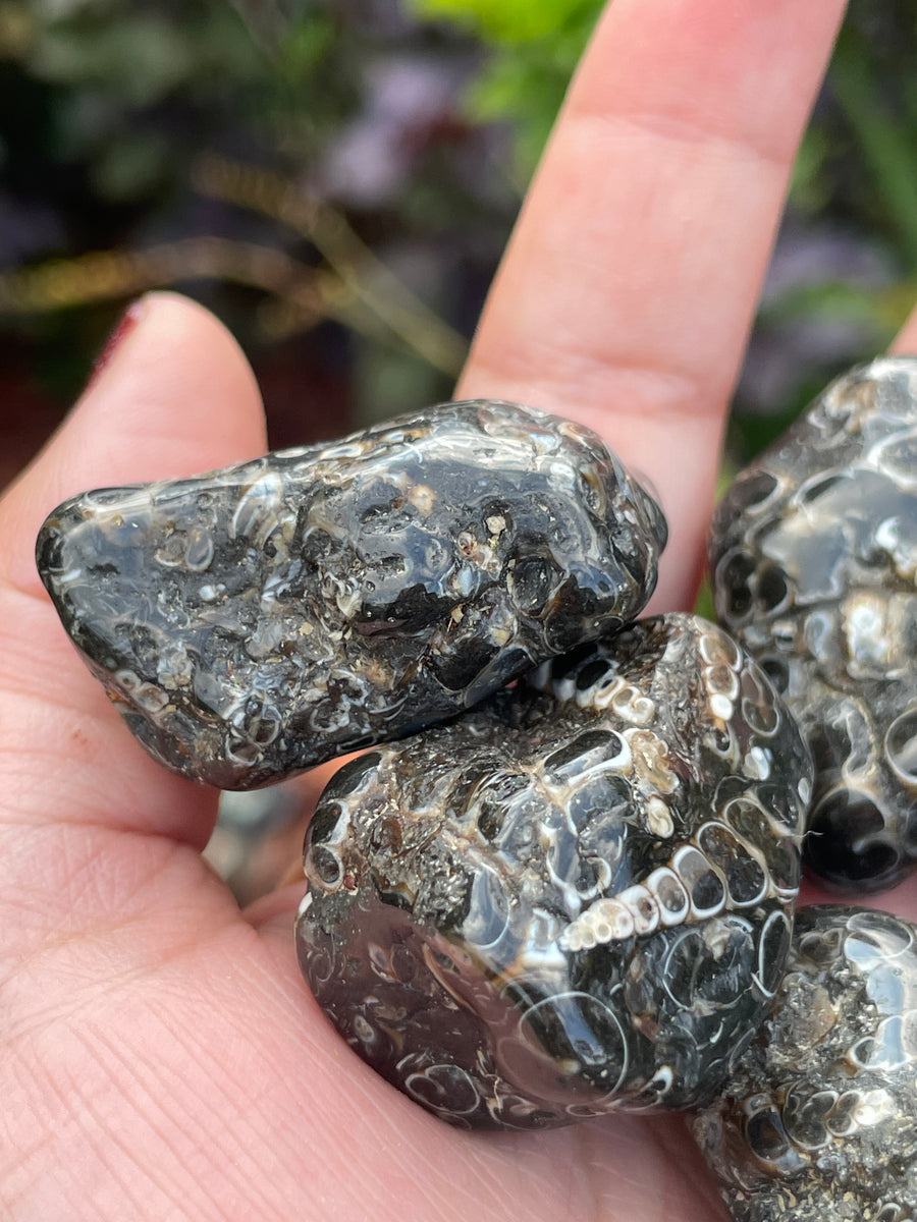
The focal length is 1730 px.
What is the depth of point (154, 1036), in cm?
10.9
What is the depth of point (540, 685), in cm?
11.8
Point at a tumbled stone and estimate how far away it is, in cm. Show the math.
Pixel: (346, 586)
Opposite edges: (77, 644), (659, 512)
Size in the image = √((659 - 77)² + (644 - 512)²) = 597 px
True size ≈ 3.9 cm
Depth = focal length × true size / size in the image = 1730 × 3.9 / 597 = 11.3 cm
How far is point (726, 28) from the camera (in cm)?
14.0
